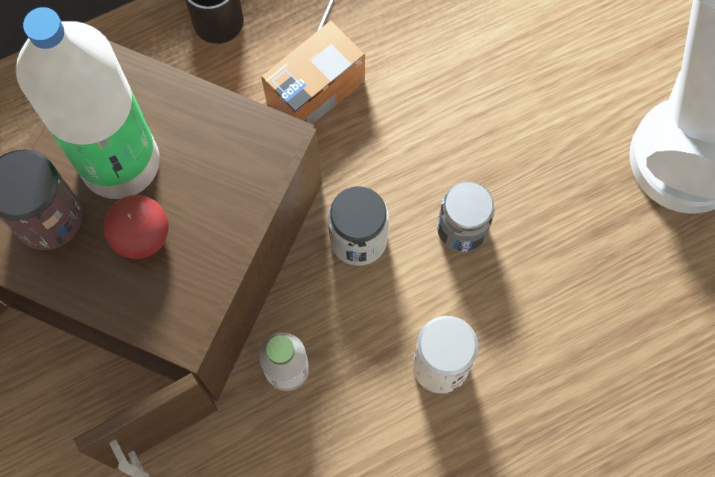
What's the as-the-crow-flies distance from the can at x=37, y=200 to the surface at x=243, y=7?
A) 1.6ft B) 1.0ft
A
What is the depth value of the jar at x=465, y=217?
A) 9.0ft B) 0.9ft C) 4.2ft D) 2.0ft
C
Tell me the distance from the camera to the box at x=315, y=75.
A) 14.0ft B) 7.9ft C) 4.5ft D) 2.5ft
C
Can you tell how far the surface at x=149, y=148 is from the camera?
A) 3.9ft B) 2.0ft
A
Which is the closer of the two, the surface at x=173, y=308 or the surface at x=243, y=7?
A) the surface at x=173, y=308 B) the surface at x=243, y=7
A
depth of the can at x=37, y=200
A) 3.6ft B) 1.7ft C) 7.5ft D) 0.8ft
A
